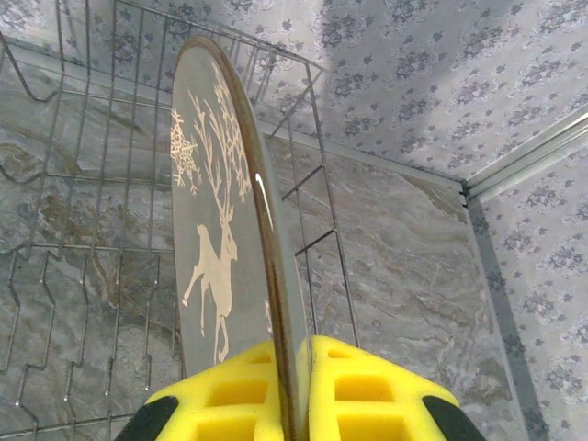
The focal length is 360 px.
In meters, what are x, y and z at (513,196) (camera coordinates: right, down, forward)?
(0.411, -0.047, 0.672)

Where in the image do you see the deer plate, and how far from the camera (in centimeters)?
(207, 230), 18.0 centimeters

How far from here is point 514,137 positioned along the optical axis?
0.616 metres

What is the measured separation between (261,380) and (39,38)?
1.751 ft

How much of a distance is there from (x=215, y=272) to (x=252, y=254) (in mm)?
55

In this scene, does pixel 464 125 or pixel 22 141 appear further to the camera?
pixel 464 125

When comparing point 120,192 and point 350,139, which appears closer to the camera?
point 120,192

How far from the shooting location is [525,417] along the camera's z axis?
1.872 ft

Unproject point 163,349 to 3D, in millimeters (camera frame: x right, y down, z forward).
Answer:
(-130, 127, 353)

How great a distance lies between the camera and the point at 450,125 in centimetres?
58.5

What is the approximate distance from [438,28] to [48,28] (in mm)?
468

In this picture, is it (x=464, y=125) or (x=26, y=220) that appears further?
(x=464, y=125)

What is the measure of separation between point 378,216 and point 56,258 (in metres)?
0.423

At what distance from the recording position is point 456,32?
43.9cm

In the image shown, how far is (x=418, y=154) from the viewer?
0.652m

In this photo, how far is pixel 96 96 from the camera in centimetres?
43.7

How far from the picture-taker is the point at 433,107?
0.551 metres

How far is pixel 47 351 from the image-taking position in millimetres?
310
